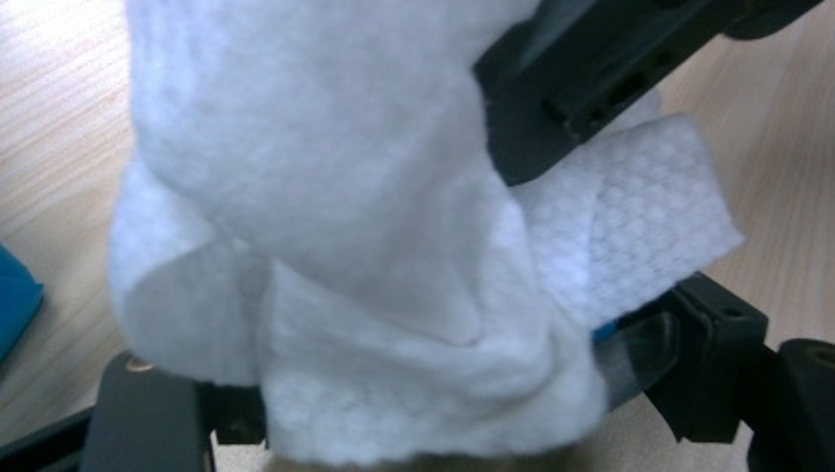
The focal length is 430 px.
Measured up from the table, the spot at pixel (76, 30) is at 0.000 metres.
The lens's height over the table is 0.103 metres.
